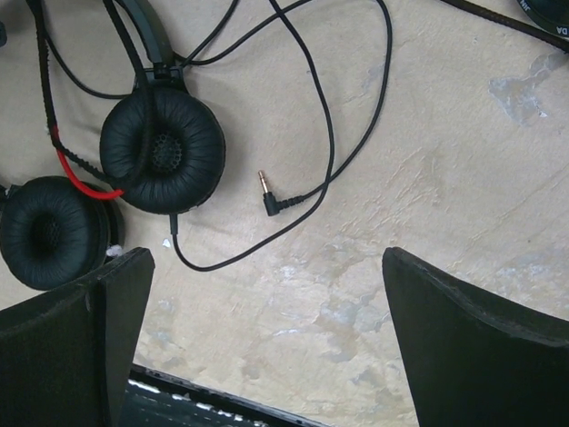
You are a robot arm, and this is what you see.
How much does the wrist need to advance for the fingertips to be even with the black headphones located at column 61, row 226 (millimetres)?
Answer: 53 mm
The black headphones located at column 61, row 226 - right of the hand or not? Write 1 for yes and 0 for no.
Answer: 0
